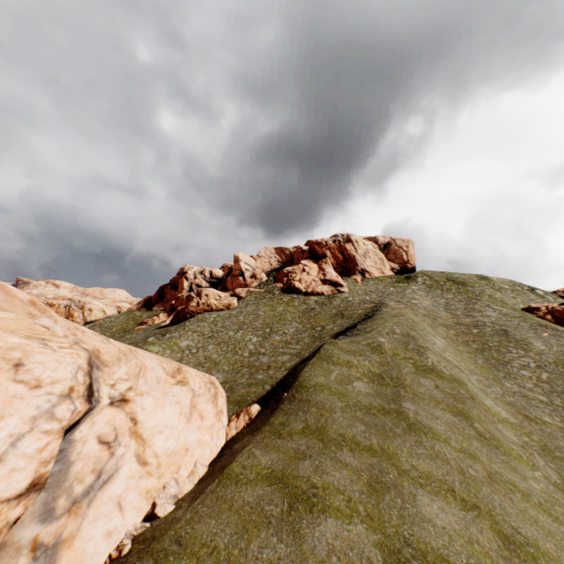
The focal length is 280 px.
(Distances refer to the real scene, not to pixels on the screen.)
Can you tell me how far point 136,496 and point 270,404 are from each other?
8115 millimetres

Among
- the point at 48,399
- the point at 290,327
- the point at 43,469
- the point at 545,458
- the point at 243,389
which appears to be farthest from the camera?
the point at 290,327

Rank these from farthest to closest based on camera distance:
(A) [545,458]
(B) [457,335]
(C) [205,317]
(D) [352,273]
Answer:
(D) [352,273] > (C) [205,317] > (B) [457,335] > (A) [545,458]

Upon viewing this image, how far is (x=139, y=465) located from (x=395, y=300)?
138 ft

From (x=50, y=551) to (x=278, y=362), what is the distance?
22.5m

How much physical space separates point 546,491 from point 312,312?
33.9m

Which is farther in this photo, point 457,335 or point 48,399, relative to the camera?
point 457,335

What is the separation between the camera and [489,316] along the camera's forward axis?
130 ft

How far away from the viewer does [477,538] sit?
8680 millimetres

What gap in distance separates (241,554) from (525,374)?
27449 millimetres

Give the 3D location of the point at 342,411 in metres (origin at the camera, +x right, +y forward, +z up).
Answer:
(3.11, 14.54, -6.66)

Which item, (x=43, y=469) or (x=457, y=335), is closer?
(x=43, y=469)

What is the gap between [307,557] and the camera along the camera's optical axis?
7727 mm

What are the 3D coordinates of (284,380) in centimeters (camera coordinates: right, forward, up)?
(15, 1967, -685)

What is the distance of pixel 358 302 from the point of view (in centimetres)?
4597

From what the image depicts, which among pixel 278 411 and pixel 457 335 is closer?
pixel 278 411

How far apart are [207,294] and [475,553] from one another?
5251 centimetres

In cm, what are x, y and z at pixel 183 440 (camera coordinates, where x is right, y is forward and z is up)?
(-445, 1278, -717)

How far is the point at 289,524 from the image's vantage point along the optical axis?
28.4 ft

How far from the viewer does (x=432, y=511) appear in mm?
9195

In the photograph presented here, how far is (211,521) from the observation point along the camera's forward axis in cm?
895

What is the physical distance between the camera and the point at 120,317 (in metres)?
62.7

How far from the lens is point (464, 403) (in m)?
16.5
